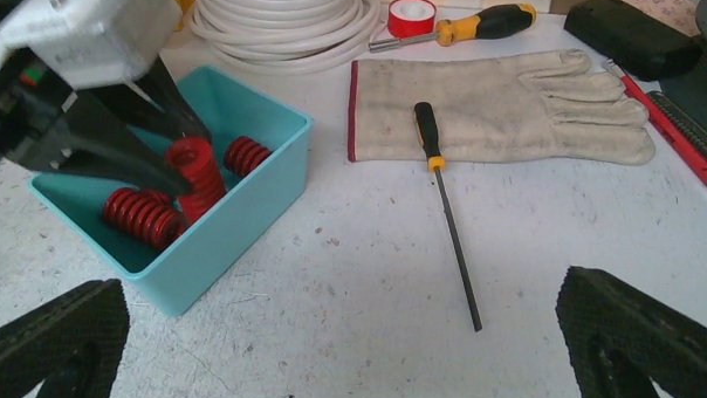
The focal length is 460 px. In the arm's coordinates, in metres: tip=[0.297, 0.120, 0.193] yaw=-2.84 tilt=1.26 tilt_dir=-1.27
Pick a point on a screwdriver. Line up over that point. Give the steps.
Screwdriver: pixel (500, 21)
Going straight down, the gripper lands: below the image
Error right in the image: about 0.168 m
Error up in the image: about 0.375 m
Image right, in the arm's axes = (cos(yaw), sin(yaw)) = (cos(-2.84), sin(-2.84)) = (-0.955, -0.297)
Image up, in the arm's axes = (-sin(yaw), cos(yaw)) = (0.297, -0.955)
Move = error right * image right + error up * image up = 0.168 * (-0.955, -0.297) + 0.375 * (0.297, -0.955) = (-0.049, -0.408) m
New position = tip + move = (0.297, 0.120) + (-0.049, -0.408) = (0.248, -0.288) m
Distance to move = sqrt((-0.049)^2 + (-0.408)^2) = 0.411 m
Lined up already (within 0.02 m)? 0.411 >= 0.02, so no
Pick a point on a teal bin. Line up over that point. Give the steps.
Teal bin: pixel (172, 276)
Going straight down, the gripper lands: below the image
Error right in the image: about -0.088 m
Error up in the image: about 0.077 m
Image right, in the arm's axes = (cos(yaw), sin(yaw)) = (cos(-2.84), sin(-2.84)) = (-0.955, -0.297)
Image up, in the arm's axes = (-sin(yaw), cos(yaw)) = (0.297, -0.955)
Move = error right * image right + error up * image up = -0.088 * (-0.955, -0.297) + 0.077 * (0.297, -0.955) = (0.107, -0.047) m
New position = tip + move = (0.297, 0.120) + (0.107, -0.047) = (0.404, 0.073) m
Distance to move = sqrt(0.107^2 + (-0.047)^2) = 0.117 m
Lined up already (within 0.02 m)? 0.117 >= 0.02, so no
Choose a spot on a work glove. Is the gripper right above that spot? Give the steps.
Work glove: pixel (523, 107)
Going straight down, the gripper lands: below the image
Error right in the image: about 0.154 m
Error up in the image: about 0.243 m
Image right, in the arm's axes = (cos(yaw), sin(yaw)) = (cos(-2.84), sin(-2.84)) = (-0.955, -0.297)
Image up, in the arm's axes = (-sin(yaw), cos(yaw)) = (0.297, -0.955)
Move = error right * image right + error up * image up = 0.154 * (-0.955, -0.297) + 0.243 * (0.297, -0.955) = (-0.075, -0.278) m
New position = tip + move = (0.297, 0.120) + (-0.075, -0.278) = (0.222, -0.158) m
Distance to move = sqrt((-0.075)^2 + (-0.278)^2) = 0.288 m
Lined up (within 0.02 m)? 0.288 >= 0.02, so no
